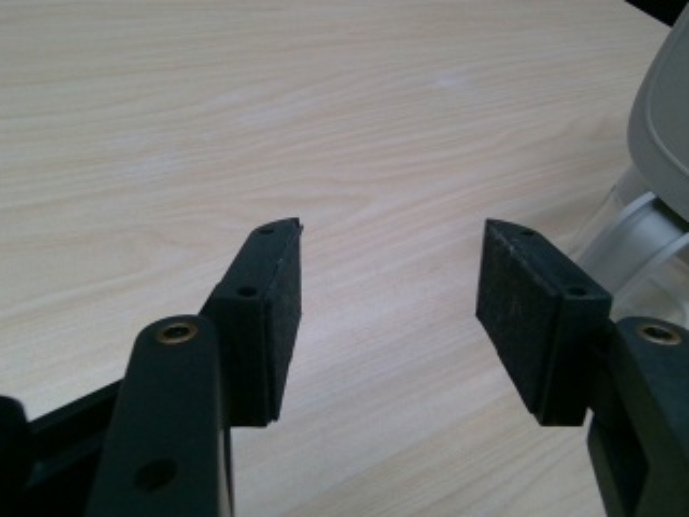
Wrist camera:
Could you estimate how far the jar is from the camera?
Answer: roughly 159 mm
